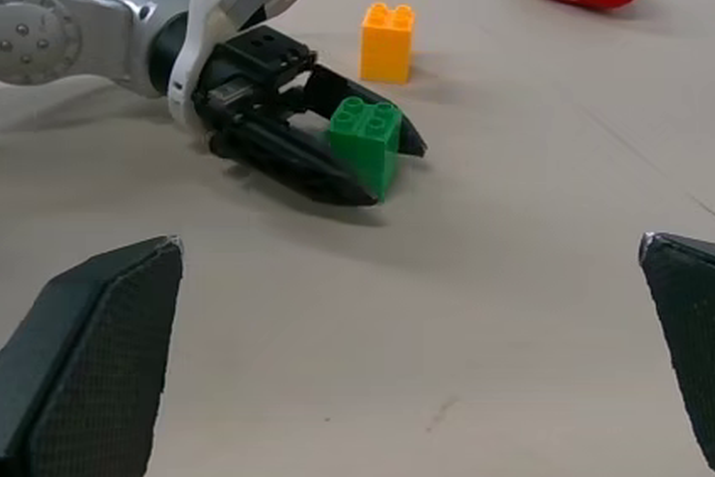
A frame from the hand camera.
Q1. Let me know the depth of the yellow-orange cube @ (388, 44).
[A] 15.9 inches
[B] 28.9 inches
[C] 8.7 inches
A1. A

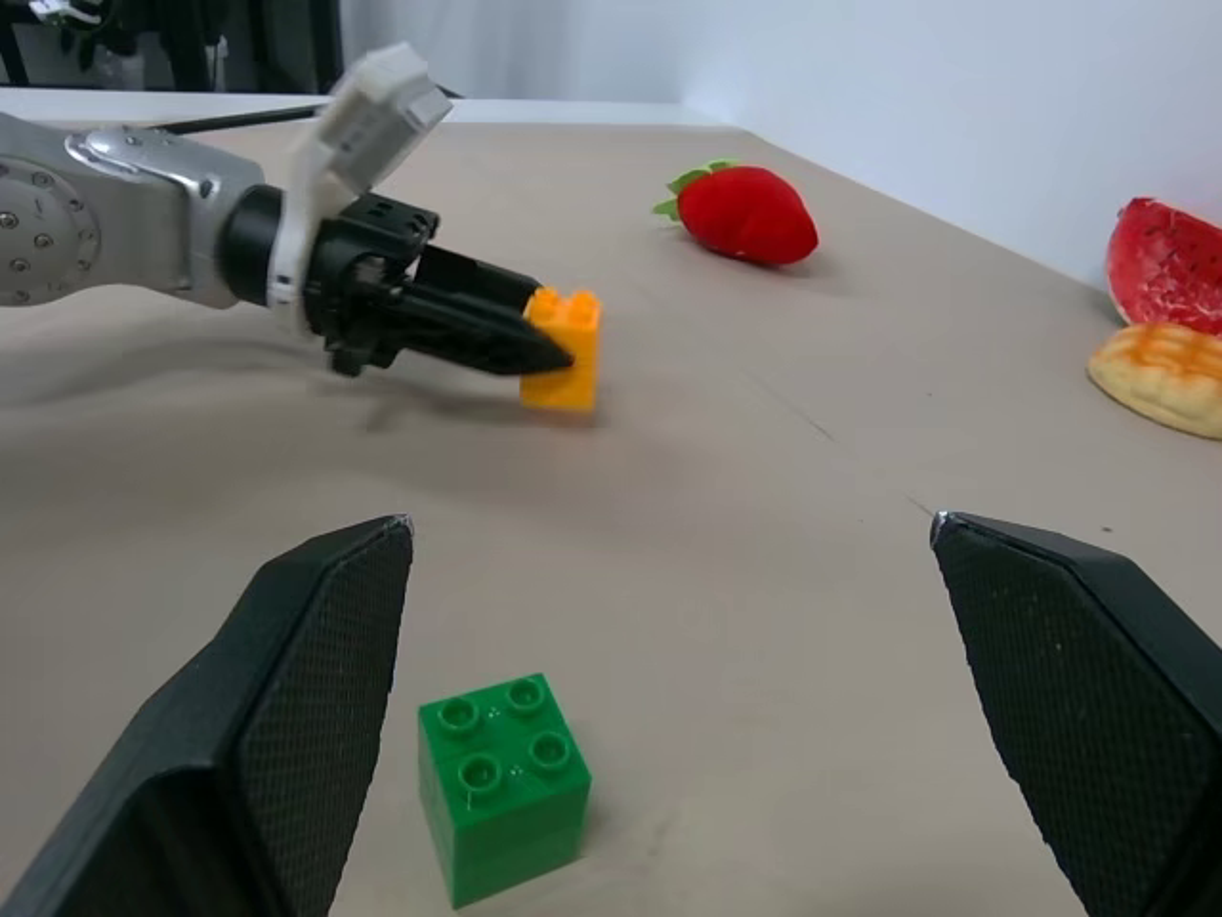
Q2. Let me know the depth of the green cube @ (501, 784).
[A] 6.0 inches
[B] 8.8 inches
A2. A

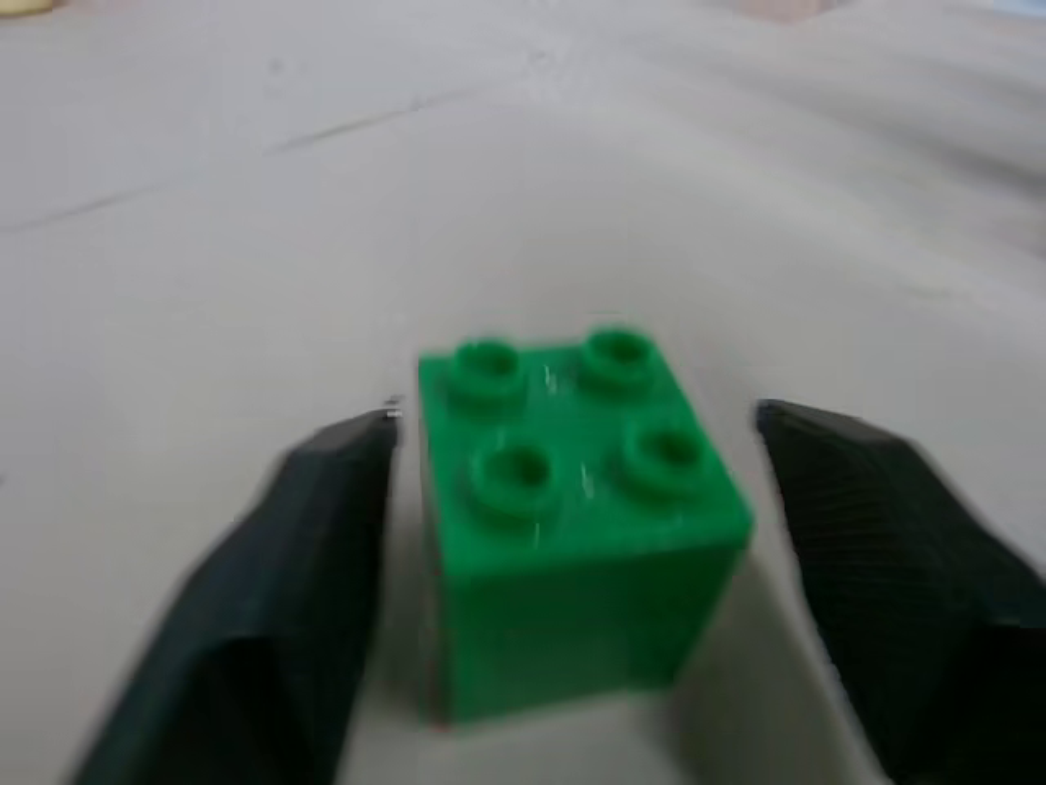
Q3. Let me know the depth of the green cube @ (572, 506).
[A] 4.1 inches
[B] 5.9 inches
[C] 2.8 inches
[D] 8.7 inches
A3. C

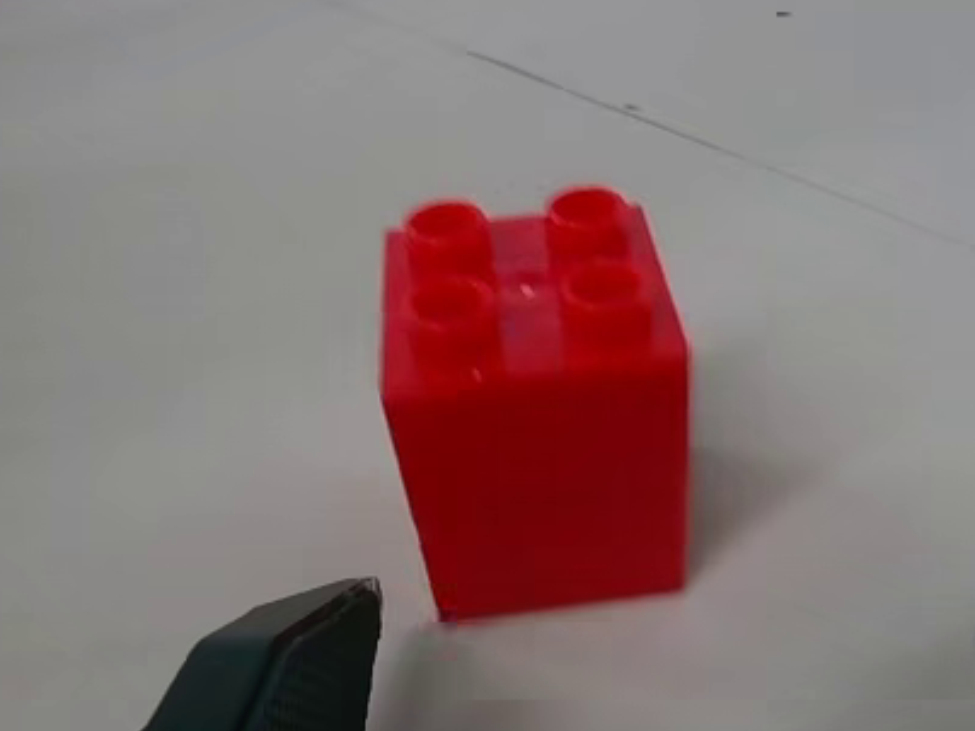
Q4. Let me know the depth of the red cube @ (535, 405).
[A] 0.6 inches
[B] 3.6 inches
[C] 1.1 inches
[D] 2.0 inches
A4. B

